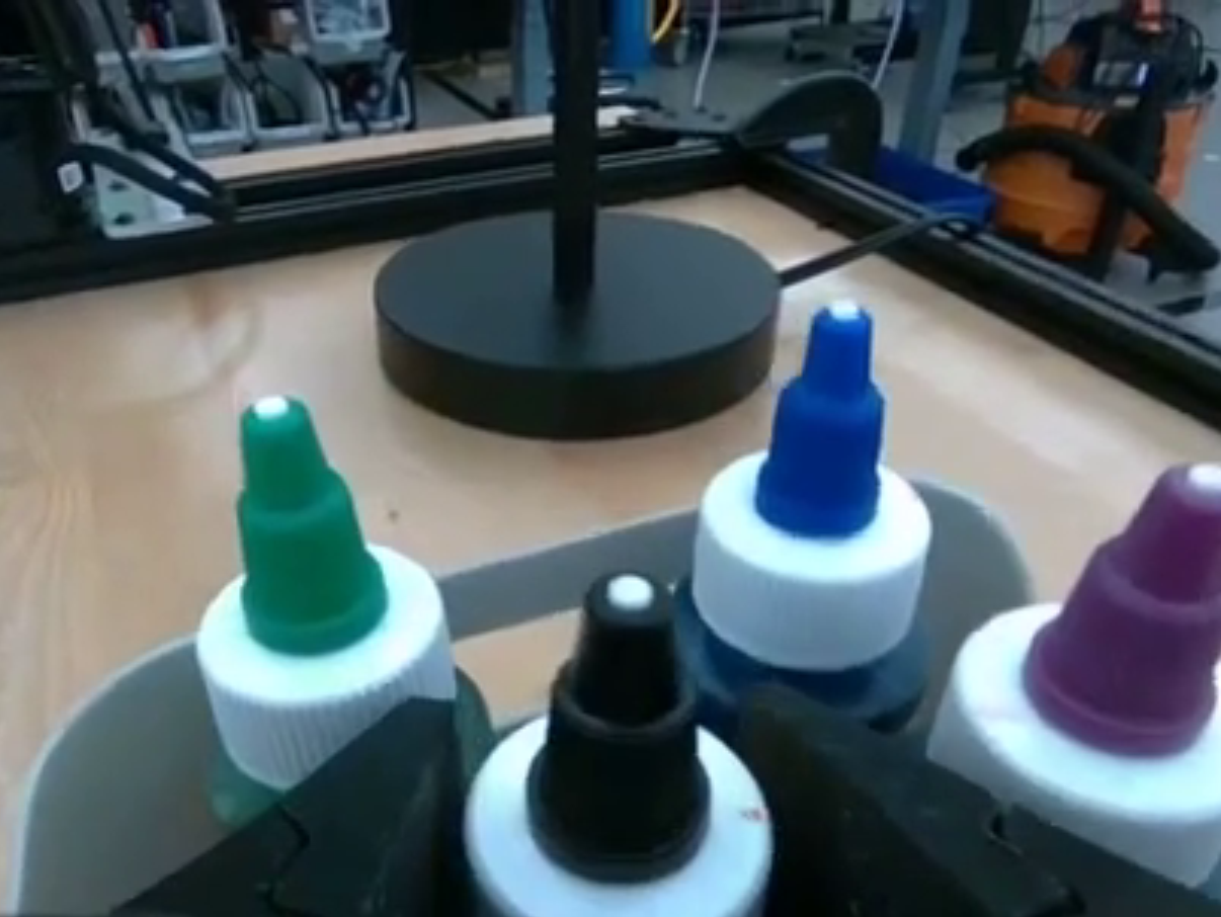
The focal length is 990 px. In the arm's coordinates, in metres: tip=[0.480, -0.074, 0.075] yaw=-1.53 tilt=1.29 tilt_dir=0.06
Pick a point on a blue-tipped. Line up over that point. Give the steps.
Blue-tipped: at (824, 517)
Where the gripper would land: below the picture
Gap right in the picture: about 0.026 m
Gap up in the picture: about 0.017 m
Picture right, in the arm's axes = (cos(yaw), sin(yaw)) = (cos(-1.53), sin(-1.53)) = (0.041, -0.999)
Picture up, in the arm's axes = (-sin(yaw), cos(yaw)) = (0.999, 0.041)
Move = gap right * picture right + gap up * picture up = 0.026 * (0.041, -0.999) + 0.017 * (0.999, 0.041) = (0.018, -0.025) m
Target = tip + move = (0.480, -0.074) + (0.018, -0.025) = (0.498, -0.099) m
Length of the move = sqrt(0.018^2 + (-0.025)^2) = 0.031 m
Already lined up (within 0.02 m)? 0.031 >= 0.02, so no
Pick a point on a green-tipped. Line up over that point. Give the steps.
Green-tipped: at (308, 578)
Where the gripper would land: below the picture
Gap right in the picture: about -0.029 m
Gap up in the picture: about -0.003 m
Picture right, in the arm's axes = (cos(yaw), sin(yaw)) = (cos(-1.53), sin(-1.53)) = (0.041, -0.999)
Picture up, in the arm's axes = (-sin(yaw), cos(yaw)) = (0.999, 0.041)
Move = gap right * picture right + gap up * picture up = -0.029 * (0.041, -0.999) + (-0.003) * (0.999, 0.041) = (-0.004, 0.029) m
Target = tip + move = (0.480, -0.074) + (-0.004, 0.029) = (0.476, -0.045) m
Length of the move = sqrt((-0.004)^2 + 0.029^2) = 0.029 m
Already lined up (within 0.02 m)? 0.029 >= 0.02, so no
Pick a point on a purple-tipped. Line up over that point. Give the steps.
Purple-tipped: at (1143, 651)
Where the gripper would land: below the picture
Gap right in the picture: about 0.047 m
Gap up in the picture: about -0.012 m (as if seen from straight overhead; perspective puts the point's pixel above the landing spot)
Picture right, in the arm's axes = (cos(yaw), sin(yaw)) = (cos(-1.53), sin(-1.53)) = (0.041, -0.999)
Picture up, in the arm's axes = (-sin(yaw), cos(yaw)) = (0.999, 0.041)
Move = gap right * picture right + gap up * picture up = 0.047 * (0.041, -0.999) + (-0.012) * (0.999, 0.041) = (-0.010, -0.047) m
Target = tip + move = (0.480, -0.074) + (-0.010, -0.047) = (0.470, -0.121) m
Length of the move = sqrt((-0.010)^2 + (-0.047)^2) = 0.048 m
Already lined up (within 0.02 m)? 0.048 >= 0.02, so no
